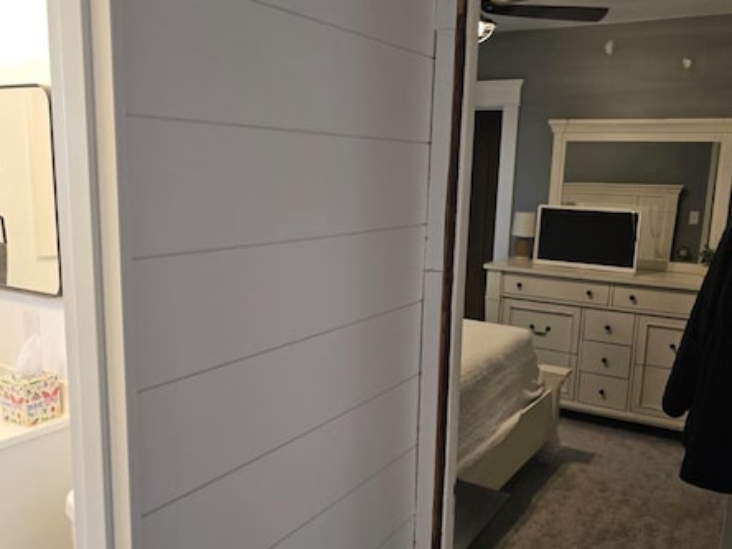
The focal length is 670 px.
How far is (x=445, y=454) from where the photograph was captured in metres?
1.49

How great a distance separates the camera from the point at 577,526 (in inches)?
122

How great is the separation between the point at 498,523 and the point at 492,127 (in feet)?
9.86

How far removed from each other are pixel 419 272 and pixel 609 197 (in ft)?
11.3

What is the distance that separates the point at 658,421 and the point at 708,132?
5.87 feet

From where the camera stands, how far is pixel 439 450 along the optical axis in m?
1.48

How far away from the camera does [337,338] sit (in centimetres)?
116

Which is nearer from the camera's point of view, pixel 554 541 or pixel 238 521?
pixel 238 521

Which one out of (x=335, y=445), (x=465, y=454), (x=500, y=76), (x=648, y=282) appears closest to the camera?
(x=335, y=445)

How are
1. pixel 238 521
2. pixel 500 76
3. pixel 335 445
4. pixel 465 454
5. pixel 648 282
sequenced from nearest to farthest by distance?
pixel 238 521 → pixel 335 445 → pixel 465 454 → pixel 648 282 → pixel 500 76

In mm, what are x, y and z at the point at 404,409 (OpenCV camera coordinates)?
(82, 288, 1411)

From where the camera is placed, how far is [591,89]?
4488 mm

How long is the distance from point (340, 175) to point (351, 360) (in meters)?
0.33

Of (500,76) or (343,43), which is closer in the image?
(343,43)

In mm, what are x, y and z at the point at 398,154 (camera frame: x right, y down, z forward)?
(61, -230, 1283)

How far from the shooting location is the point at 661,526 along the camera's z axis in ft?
10.2

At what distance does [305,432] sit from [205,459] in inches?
9.5

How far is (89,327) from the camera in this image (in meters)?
0.77

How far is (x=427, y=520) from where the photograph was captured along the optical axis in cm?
151

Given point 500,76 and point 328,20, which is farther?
point 500,76

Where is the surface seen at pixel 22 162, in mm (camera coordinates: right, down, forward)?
(-1033, -336, 2014)

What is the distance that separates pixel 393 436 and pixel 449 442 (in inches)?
7.0

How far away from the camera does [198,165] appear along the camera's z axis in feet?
2.73
